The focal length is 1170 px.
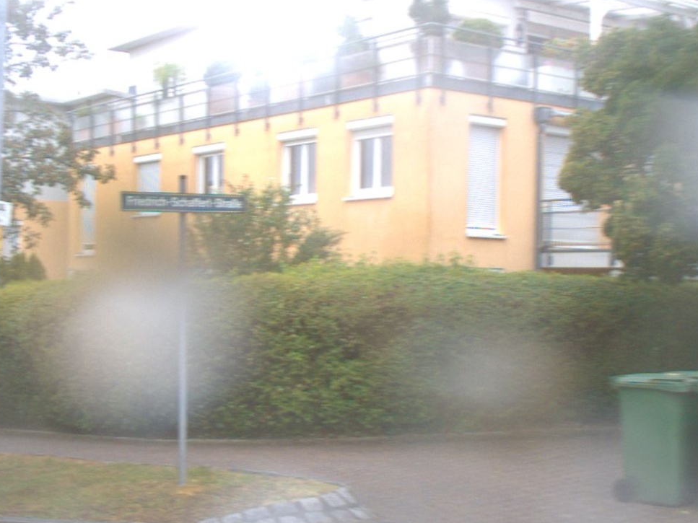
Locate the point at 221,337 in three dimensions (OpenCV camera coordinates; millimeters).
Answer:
(-1772, 1017, 16114)

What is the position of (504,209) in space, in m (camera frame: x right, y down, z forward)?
(2.98, -0.95, 22.72)

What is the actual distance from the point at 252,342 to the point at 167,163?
1362 centimetres

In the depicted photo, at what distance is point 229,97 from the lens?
27.2 m

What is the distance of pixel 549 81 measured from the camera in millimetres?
23576

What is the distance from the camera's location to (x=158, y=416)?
16.9 metres

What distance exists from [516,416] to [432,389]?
1.39 meters

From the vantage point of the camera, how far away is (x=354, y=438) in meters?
15.1

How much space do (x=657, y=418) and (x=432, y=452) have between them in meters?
3.70

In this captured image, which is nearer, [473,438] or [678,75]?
[678,75]

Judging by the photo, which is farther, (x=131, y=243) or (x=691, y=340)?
(x=131, y=243)

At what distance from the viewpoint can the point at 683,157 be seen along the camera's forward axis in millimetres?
11908

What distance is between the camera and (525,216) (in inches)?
904

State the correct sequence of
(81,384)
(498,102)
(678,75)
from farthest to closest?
(498,102), (81,384), (678,75)

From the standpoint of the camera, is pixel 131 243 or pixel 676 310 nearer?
pixel 676 310

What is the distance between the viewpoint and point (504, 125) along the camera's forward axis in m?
22.7

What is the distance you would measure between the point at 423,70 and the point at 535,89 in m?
2.57

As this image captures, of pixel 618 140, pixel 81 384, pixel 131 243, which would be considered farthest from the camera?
pixel 131 243

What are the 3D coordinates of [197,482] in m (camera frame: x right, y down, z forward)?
(-1.25, 1.73, 9.50)

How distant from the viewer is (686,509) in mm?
9755

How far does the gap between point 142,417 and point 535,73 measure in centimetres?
1068

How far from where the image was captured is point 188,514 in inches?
339

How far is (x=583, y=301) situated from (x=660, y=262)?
8.03 ft
